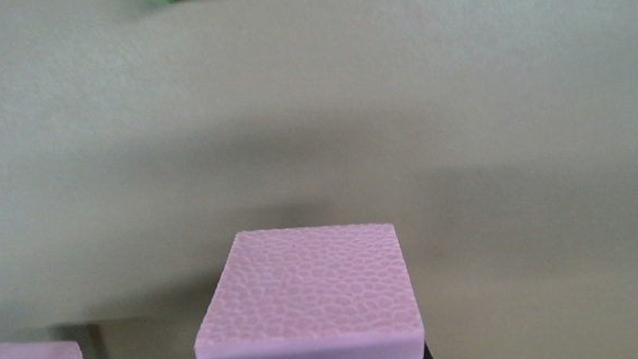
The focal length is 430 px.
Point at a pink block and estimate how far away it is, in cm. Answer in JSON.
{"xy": [309, 344], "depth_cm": 10.3}
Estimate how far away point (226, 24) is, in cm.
24.8
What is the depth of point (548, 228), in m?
0.264
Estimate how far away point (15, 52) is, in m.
0.263
